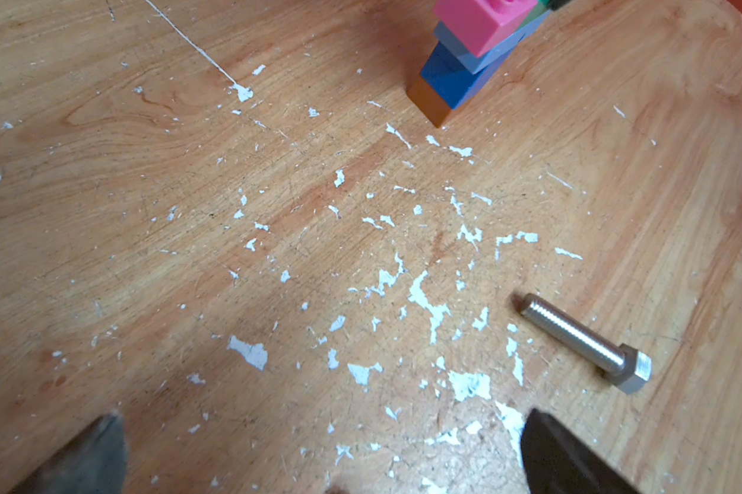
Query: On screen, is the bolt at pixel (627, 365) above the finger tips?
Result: yes
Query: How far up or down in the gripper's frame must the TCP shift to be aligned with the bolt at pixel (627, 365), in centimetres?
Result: 7.5 centimetres down
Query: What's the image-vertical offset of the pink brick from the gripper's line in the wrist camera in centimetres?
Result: 8.3 centimetres up
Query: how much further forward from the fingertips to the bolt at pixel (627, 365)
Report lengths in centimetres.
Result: ~8.8 centimetres
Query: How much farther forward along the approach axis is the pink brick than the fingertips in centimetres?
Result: ~13.8 centimetres
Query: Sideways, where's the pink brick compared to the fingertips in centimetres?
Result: 7.5 centimetres to the right
